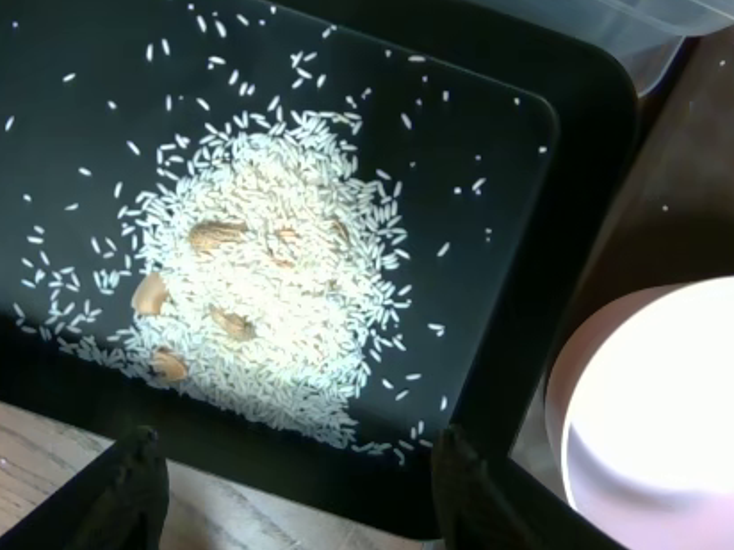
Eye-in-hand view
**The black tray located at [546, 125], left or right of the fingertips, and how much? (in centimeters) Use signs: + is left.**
-10.2

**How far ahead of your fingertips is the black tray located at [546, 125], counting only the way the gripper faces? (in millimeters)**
161

